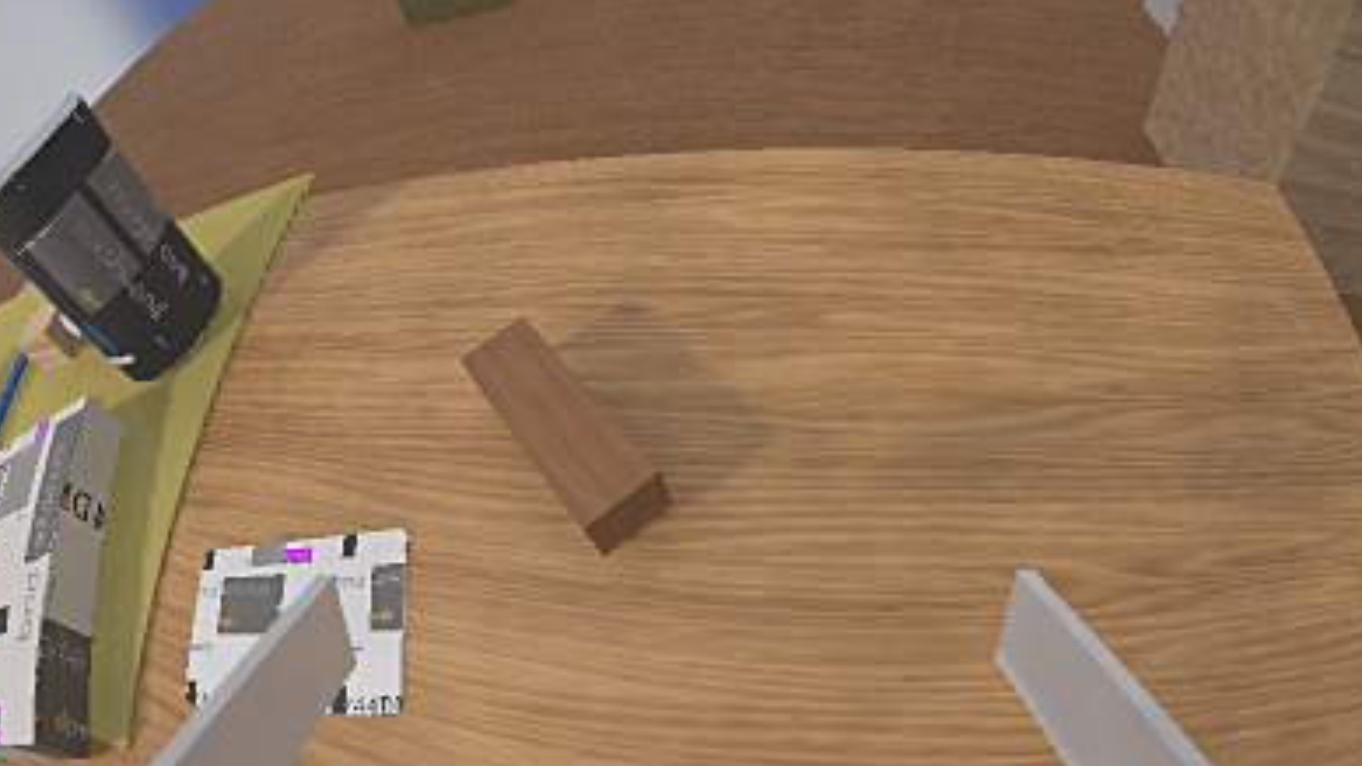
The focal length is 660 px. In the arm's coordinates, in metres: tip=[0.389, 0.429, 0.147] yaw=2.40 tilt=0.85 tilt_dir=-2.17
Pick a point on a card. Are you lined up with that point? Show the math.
Card: at (271, 578)
Spot straight below the gripper: (716, 688)
Error right in the image ≈ -0.137 m
Error up in the image ≈ 0.027 m
Image right, in the arm's axes = (cos(yaw), sin(yaw)) = (cos(2.40), sin(2.40)) = (-0.737, 0.675)
Image up, in the arm's axes = (-sin(yaw), cos(yaw)) = (-0.675, -0.737)
Move = error right * image right + error up * image up = -0.137 * (-0.737, 0.675) + 0.027 * (-0.675, -0.737) = (0.083, -0.112) m
Goal = tip + move = (0.389, 0.429) + (0.083, -0.112) = (0.472, 0.317) m
Length of the move = sqrt(0.083^2 + (-0.112)^2) = 0.139 m
Lined up (within 0.02 m)? 0.139 >= 0.02, so no
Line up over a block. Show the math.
Block: at (568, 435)
Spot straight below the gripper: (716, 688)
Error right in the image ≈ -0.033 m
Error up in the image ≈ 0.059 m
Image right, in the arm's axes = (cos(yaw), sin(yaw)) = (cos(2.40), sin(2.40)) = (-0.737, 0.675)
Image up, in the arm's axes = (-sin(yaw), cos(yaw)) = (-0.675, -0.737)
Move = error right * image right + error up * image up = -0.033 * (-0.737, 0.675) + 0.059 * (-0.675, -0.737) = (-0.016, -0.066) m
Goal = tip + move = (0.389, 0.429) + (-0.016, -0.066) = (0.373, 0.363) m
Length of the move = sqrt((-0.016)^2 + (-0.066)^2) = 0.068 m
Lined up already (within 0.02 m)? 0.068 >= 0.02, so no
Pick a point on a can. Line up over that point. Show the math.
Can: at (96, 243)
Spot straight below the gripper: (716, 688)
Error right in the image ≈ -0.220 m
Error up in the image ≈ 0.125 m
Image right, in the arm's axes = (cos(yaw), sin(yaw)) = (cos(2.40), sin(2.40)) = (-0.737, 0.675)
Image up, in the arm's axes = (-sin(yaw), cos(yaw)) = (-0.675, -0.737)
Move = error right * image right + error up * image up = -0.220 * (-0.737, 0.675) + 0.125 * (-0.675, -0.737) = (0.078, -0.241) m
Goal = tip + move = (0.389, 0.429) + (0.078, -0.241) = (0.467, 0.188) m
Length of the move = sqrt(0.078^2 + (-0.241)^2) = 0.253 m
Lined up already (within 0.02 m)? 0.253 >= 0.02, so no
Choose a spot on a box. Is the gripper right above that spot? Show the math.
Box: at (29, 592)
Spot straight below the gripper: (716, 688)
Error right in the image ≈ -0.246 m
Error up in the image ≈ 0.002 m
Image right, in the arm's axes = (cos(yaw), sin(yaw)) = (cos(2.40), sin(2.40)) = (-0.737, 0.675)
Image up, in the arm's axes = (-sin(yaw), cos(yaw)) = (-0.675, -0.737)
Move = error right * image right + error up * image up = -0.246 * (-0.737, 0.675) + 0.002 * (-0.675, -0.737) = (0.180, -0.168) m
Goal = tip + move = (0.389, 0.429) + (0.180, -0.168) = (0.569, 0.261) m
Length of the move = sqrt(0.180^2 + (-0.168)^2) = 0.246 m
Lined up (within 0.02 m)? 0.246 >= 0.02, so no
